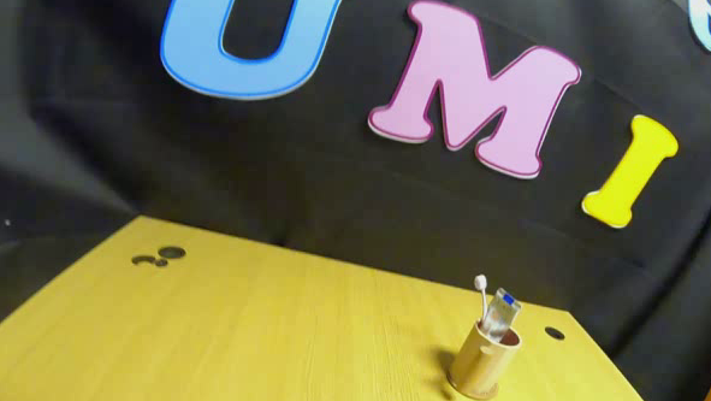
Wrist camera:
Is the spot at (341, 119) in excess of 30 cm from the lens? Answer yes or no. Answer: yes
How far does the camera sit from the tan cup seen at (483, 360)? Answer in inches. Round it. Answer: Looks like 19 in.
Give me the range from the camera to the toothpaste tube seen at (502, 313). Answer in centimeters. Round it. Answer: I'd estimate 50 cm.
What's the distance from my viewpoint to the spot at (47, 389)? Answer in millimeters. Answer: About 300 mm from the camera.
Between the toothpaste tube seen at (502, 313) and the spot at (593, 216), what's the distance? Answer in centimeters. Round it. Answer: Straight line: 41 cm.
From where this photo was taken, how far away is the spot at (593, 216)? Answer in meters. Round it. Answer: Somewhere near 0.72 m.
